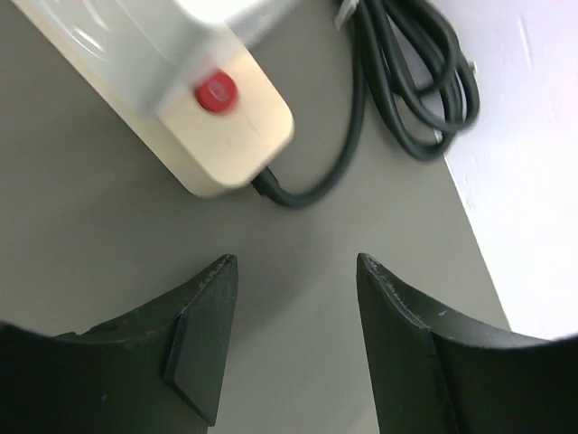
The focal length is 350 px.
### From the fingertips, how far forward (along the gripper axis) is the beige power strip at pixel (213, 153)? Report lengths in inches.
0.6 in.

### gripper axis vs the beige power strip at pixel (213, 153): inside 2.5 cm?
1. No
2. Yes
1

